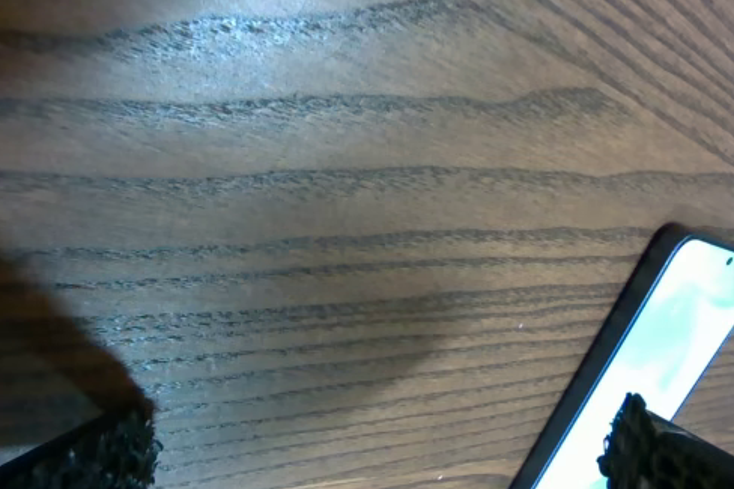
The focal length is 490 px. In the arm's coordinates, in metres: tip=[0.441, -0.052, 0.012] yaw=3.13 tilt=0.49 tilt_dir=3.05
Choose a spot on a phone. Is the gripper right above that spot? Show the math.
Phone: pixel (697, 279)
Going straight down, the gripper lands at: (335, 359)
Error right in the image ≈ 0.127 m
Error up in the image ≈ -0.009 m (measured in the arm's xy plane; from this camera angle, the point appears above the landing spot)
Image right, in the arm's axes = (cos(yaw), sin(yaw)) = (cos(3.13), sin(3.13)) = (-1.000, 0.012)
Image up, in the arm's axes = (-sin(yaw), cos(yaw)) = (-0.012, -1.000)
Move = error right × image right + error up × image up = 0.127 × (-1.000, 0.012) + (-0.009) × (-0.012, -1.000) = (-0.127, 0.011) m
Goal = tip + move = (0.441, -0.052) + (-0.127, 0.011) = (0.314, -0.041) m
Distance to move = √((-0.127)² + 0.011²) = 0.127 m
Lined up (within 0.02 m)? 0.127 ≥ 0.02, so no
